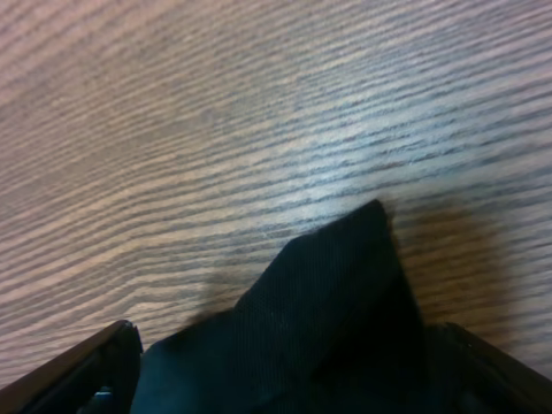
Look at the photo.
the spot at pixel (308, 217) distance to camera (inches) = 5
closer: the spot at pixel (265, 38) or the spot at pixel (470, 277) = spot at pixel (470, 277)
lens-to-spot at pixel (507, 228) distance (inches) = 4
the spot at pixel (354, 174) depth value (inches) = 5
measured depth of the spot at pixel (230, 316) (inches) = 5
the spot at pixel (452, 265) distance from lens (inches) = 4
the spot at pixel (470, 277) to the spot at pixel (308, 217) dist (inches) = 2
